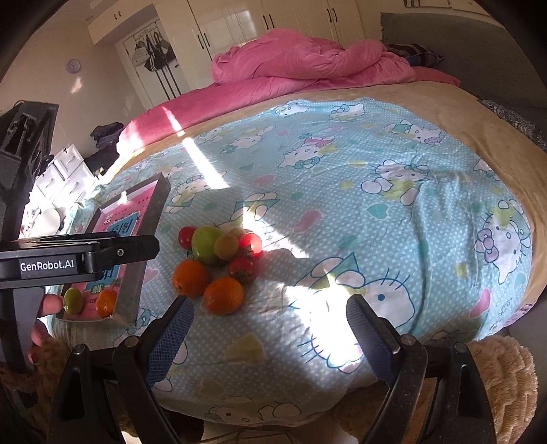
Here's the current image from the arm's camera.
### what's the gap in depth from the spot at <206, 193> to the spot at <236, 124>
About 19.2 centimetres

### what's the gap in depth from the spot at <321, 322> to the spot at <188, 233>
About 9.3 centimetres

### what's the gap in depth from the spot at <341, 399> to the spot at <272, 251>
About 8.0 centimetres

### If I'm looking through this camera, how far away is the spot at <419, 294>?
About 14.8 centimetres

### Report the point-to-point distance between the spot at <341, 399> and the spot at <321, 322>.
About 8.2 centimetres

